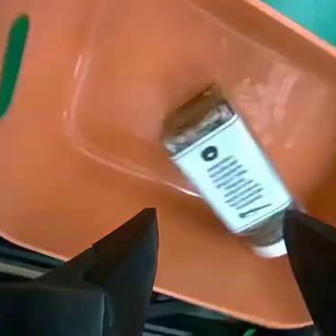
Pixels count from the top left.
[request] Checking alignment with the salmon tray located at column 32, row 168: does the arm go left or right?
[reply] left
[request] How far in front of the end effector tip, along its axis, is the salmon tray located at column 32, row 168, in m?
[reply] 0.056 metres
